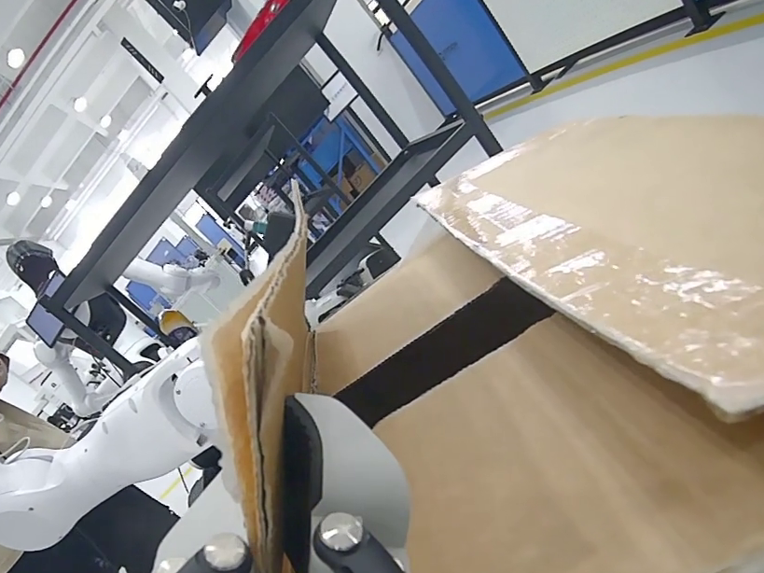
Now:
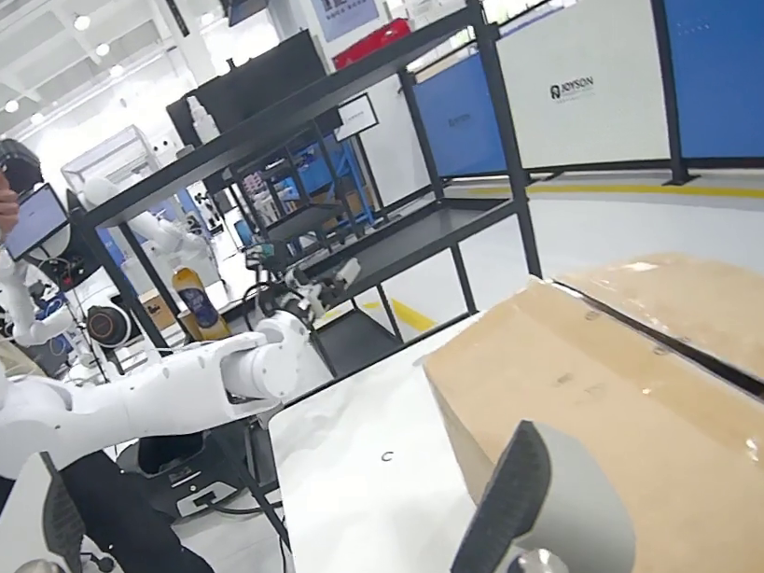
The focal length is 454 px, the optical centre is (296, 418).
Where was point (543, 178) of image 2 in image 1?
[556, 76]
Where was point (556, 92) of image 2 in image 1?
out of view
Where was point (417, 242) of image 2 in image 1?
[384, 199]
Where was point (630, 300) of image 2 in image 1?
[477, 214]
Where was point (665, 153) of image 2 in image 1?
[676, 2]
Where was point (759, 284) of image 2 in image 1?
[634, 129]
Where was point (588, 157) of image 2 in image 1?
[600, 36]
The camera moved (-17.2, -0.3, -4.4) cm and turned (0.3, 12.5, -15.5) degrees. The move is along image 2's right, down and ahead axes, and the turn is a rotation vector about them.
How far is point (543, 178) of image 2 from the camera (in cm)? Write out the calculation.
In image 1: (556, 76)
Lens distortion: too large to triangulate
Depth by eye ≈ 322.1 cm
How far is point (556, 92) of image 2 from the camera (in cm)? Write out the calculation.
In image 1: out of view, so can't triangulate
Depth by eye ≈ 271.2 cm
